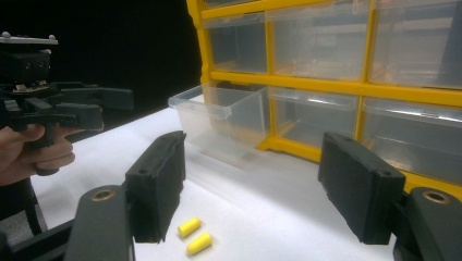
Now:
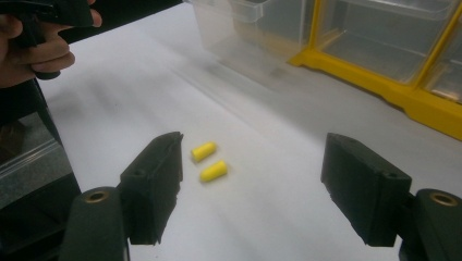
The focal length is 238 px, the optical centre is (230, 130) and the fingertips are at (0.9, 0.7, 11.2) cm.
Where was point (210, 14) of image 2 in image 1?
[191, 116]
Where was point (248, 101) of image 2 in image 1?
[227, 182]
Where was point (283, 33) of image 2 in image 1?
[249, 125]
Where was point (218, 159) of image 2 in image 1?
[203, 233]
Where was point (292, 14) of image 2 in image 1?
[254, 112]
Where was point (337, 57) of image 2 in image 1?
[294, 140]
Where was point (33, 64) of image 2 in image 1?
[38, 162]
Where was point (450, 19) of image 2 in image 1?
[357, 109]
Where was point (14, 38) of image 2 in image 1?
[32, 141]
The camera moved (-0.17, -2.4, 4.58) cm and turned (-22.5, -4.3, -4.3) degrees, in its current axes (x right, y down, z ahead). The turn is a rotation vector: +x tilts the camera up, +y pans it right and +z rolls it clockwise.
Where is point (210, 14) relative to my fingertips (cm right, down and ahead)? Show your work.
In image 1: (191, 116)
Lens distortion: small
With the camera's turn undone = (191, 116) rotated by (22.5, 4.3, 4.3) degrees = (211, 13)
Parallax in x = 211 - 210 = 1 px, too small to triangulate
Depth by eye ~ 26.2 cm
Right of the camera = (x - centre x) * depth / focal length = (210 - 230) * 26.2 / 238 = -2.2 cm
Down from the camera = (y - centre y) * depth / focal length = (14 - 130) * 26.2 / 238 = -12.8 cm
From the fingertips = (right, down, depth) - fingertips = (-2.2, -12.8, 26.2) - (0.9, 0.7, 11.2) = (-3.1, -13.5, 15.0) cm
Between the fingers? no
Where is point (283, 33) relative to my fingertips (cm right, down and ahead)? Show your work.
In image 1: (249, 125)
Lens distortion: small
With the camera's turn undone = (249, 125) rotated by (22.5, 4.3, 4.3) degrees = (274, 27)
Parallax in x = 274 - 283 = -9 px, too small to triangulate
Depth by eye ~ 25.2 cm
Right of the camera ~ 5.7 cm
Down from the camera ~ -10.4 cm
From the fingertips = (right, down, depth) - fingertips = (5.7, -10.4, 25.2) - (0.9, 0.7, 11.2) = (4.8, -11.1, 14.0) cm
Between the fingers? no
